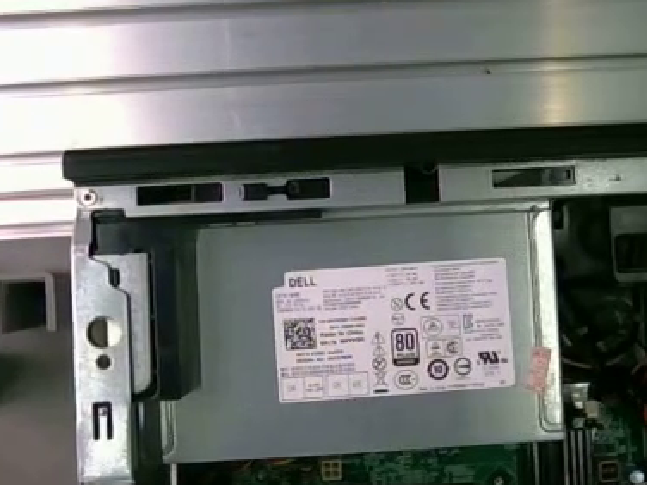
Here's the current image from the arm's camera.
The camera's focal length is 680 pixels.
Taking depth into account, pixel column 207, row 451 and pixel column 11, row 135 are 24.9 centimetres apart.
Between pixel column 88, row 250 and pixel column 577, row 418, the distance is 27.1 centimetres.
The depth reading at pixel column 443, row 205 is 21.8 centimetres.
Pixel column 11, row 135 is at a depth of 38.3 centimetres.
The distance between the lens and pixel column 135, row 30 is 38.6 centimetres.
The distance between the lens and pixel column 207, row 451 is 21.9 centimetres.
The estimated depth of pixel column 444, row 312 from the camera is 22.2 centimetres.
